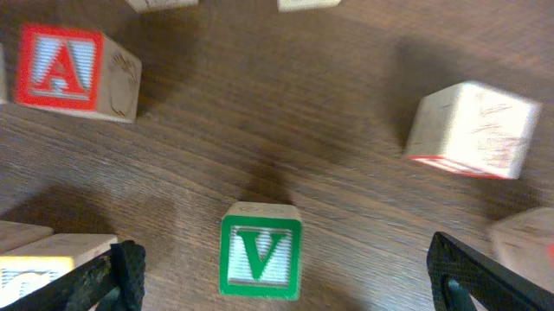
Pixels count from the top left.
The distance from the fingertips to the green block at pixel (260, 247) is 0.4 inches.
